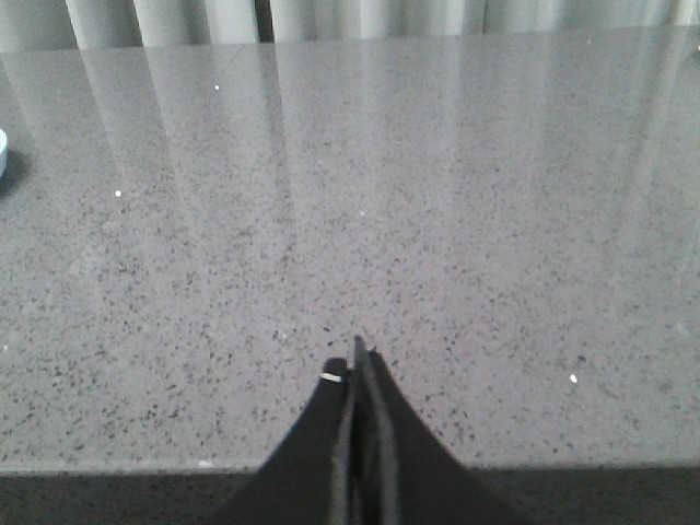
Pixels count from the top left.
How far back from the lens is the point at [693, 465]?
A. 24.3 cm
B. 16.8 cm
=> B
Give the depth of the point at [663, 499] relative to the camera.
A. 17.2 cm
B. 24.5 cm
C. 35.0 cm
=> A
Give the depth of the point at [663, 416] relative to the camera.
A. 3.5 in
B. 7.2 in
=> B
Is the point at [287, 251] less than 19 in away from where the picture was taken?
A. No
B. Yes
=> B
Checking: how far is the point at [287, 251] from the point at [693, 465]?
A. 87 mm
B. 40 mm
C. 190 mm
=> C
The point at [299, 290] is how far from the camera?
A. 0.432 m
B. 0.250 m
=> B
